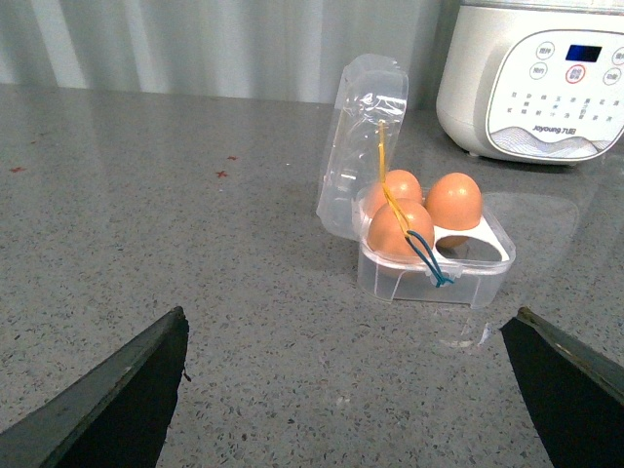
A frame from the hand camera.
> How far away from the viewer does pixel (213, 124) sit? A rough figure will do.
59 centimeters
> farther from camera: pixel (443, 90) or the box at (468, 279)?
pixel (443, 90)
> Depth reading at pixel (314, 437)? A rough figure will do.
17 centimeters
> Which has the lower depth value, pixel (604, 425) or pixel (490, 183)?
pixel (604, 425)
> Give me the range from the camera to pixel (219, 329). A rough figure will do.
23 centimeters
